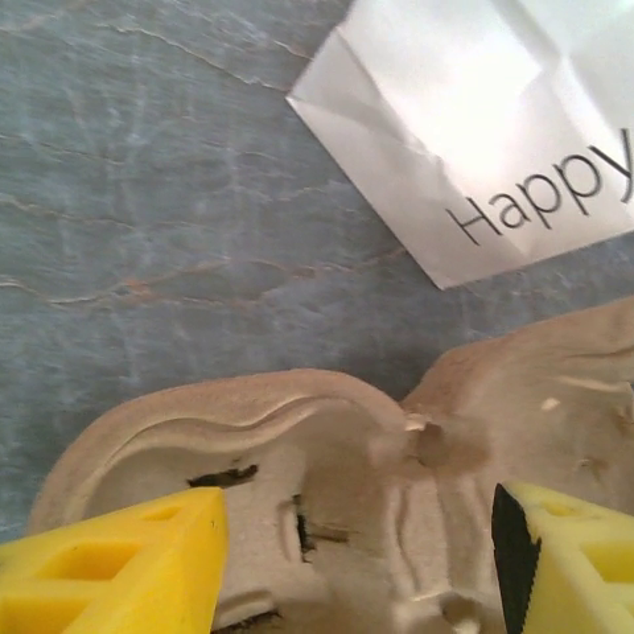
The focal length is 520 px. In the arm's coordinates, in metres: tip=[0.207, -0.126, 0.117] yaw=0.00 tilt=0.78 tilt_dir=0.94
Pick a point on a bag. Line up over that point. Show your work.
Bag: pixel (515, 132)
Where the gripper would land: (208, 457)
Gap right in the image: about 0.073 m
Gap up in the image: about 0.102 m
Image right, in the arm's axes = (cos(yaw), sin(yaw)) = (cos(0.00), sin(0.00)) = (1.000, 0.000)
Image up, in the arm's axes = (-sin(yaw), cos(yaw)) = (0.000, 1.000)
Move = gap right * image right + gap up * image up = 0.073 * (1.000, 0.000) + 0.102 * (0.000, 1.000) = (0.073, 0.102) m
Goal = tip + move = (0.207, -0.126) + (0.073, 0.102) = (0.280, -0.024) m
Distance to move = sqrt(0.073^2 + 0.102^2) = 0.125 m
Lined up before moving (within 0.02 m)? 0.125 >= 0.02, so no
